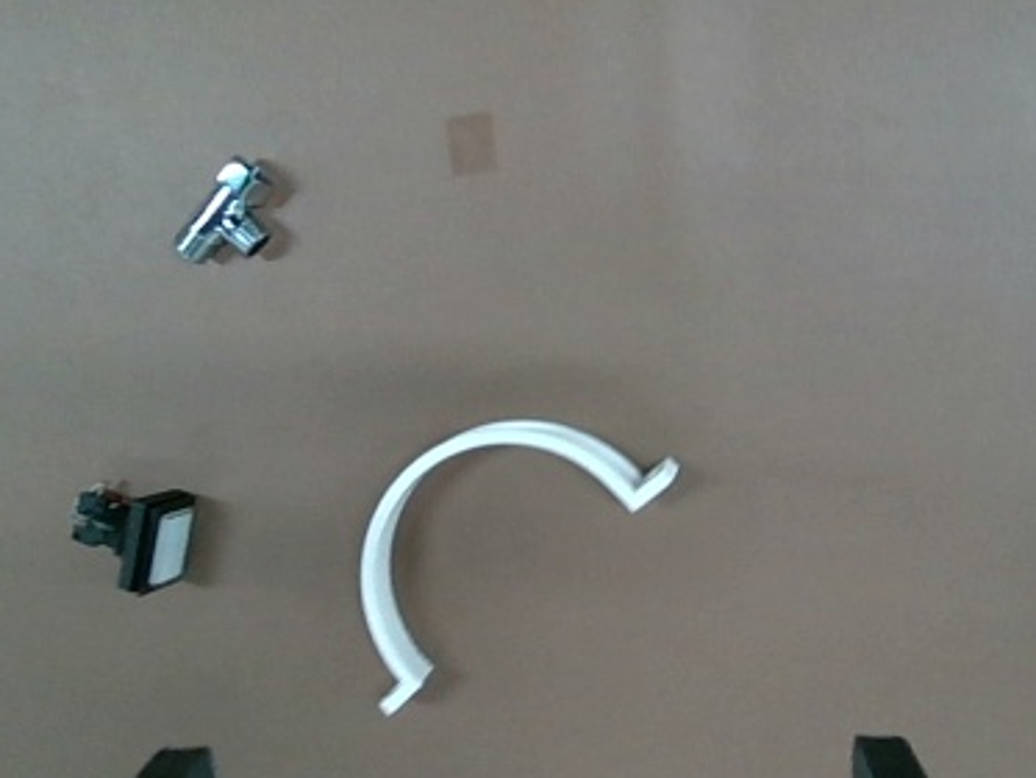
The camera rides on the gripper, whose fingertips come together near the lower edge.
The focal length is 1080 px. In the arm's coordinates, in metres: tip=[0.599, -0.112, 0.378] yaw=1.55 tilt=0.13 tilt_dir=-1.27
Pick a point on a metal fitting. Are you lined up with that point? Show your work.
Metal fitting: at (226, 218)
Where the gripper would land: (685, 380)
Offset right in the picture ≈ -0.231 m
Offset up in the picture ≈ 0.086 m
Picture right, in the arm's axes = (cos(yaw), sin(yaw)) = (cos(1.55), sin(1.55)) = (0.021, 1.000)
Picture up, in the arm's axes = (-sin(yaw), cos(yaw)) = (-1.000, 0.021)
Move = offset right · picture right + offset up · picture up = -0.231 · (0.021, 1.000) + 0.086 · (-1.000, 0.021) = (-0.091, -0.229) m
Target = tip + move = (0.599, -0.112) + (-0.091, -0.229) = (0.508, -0.341) m
Length of the move = √((-0.091)² + (-0.229)²) = 0.246 m
Lined up (within 0.02 m)? 0.246 ≥ 0.02, so no
